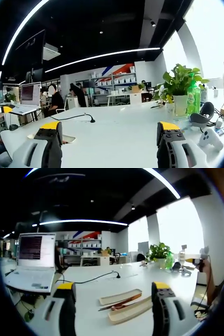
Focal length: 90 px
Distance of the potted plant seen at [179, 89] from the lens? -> About 477 mm.
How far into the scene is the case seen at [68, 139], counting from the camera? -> About 330 mm.
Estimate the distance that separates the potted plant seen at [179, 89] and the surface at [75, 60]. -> About 4655 mm.
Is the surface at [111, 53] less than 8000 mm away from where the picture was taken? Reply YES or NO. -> YES.
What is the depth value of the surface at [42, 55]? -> About 536 mm.
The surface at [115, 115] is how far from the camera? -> About 724 mm.
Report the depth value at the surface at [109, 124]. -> About 530 mm.
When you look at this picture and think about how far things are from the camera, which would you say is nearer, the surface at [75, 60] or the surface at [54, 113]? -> The surface at [54, 113].
